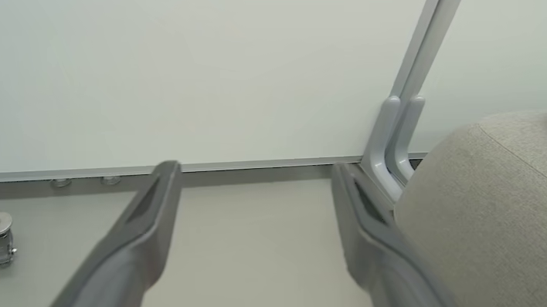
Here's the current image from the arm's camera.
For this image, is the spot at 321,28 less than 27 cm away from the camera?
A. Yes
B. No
B
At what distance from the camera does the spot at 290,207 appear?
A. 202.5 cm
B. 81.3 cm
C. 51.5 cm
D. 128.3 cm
B
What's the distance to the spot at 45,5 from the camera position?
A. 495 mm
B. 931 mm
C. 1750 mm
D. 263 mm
A
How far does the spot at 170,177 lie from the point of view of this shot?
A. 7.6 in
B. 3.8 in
B
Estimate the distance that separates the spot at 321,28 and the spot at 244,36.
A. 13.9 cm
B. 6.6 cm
A
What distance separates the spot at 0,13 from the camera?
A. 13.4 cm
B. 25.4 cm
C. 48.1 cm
C
